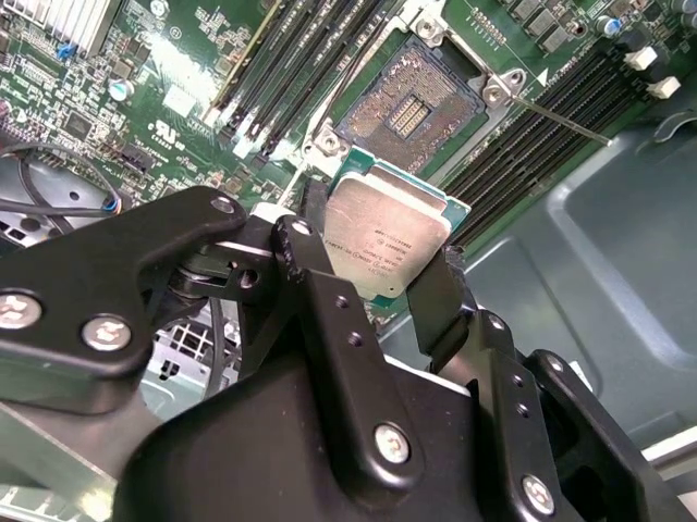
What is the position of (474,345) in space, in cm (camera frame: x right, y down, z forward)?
(3.3, 2.3, 11.2)

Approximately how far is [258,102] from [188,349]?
135mm

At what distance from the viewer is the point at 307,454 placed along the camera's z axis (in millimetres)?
63

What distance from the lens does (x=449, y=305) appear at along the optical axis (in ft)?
0.439

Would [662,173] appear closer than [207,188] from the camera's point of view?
No

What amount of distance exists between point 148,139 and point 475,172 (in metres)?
0.177

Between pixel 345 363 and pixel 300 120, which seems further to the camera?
pixel 300 120

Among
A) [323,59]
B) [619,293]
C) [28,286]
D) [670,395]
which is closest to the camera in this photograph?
[28,286]

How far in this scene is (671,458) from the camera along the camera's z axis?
0.131m

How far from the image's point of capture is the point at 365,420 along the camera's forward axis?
0.063m

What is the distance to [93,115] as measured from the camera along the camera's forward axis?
22.1cm

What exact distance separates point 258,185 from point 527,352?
0.540 ft

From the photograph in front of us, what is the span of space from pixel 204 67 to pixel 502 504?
0.214m

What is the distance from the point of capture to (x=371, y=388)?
0.070 meters

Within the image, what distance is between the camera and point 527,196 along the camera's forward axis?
0.801 feet

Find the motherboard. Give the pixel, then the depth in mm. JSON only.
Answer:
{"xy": [164, 121], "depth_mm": 223}

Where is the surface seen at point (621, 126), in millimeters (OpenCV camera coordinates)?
(142, -69, 221)

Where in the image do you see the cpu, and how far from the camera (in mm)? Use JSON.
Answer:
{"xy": [383, 243], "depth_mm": 147}

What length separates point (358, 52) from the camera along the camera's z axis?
20.2 centimetres
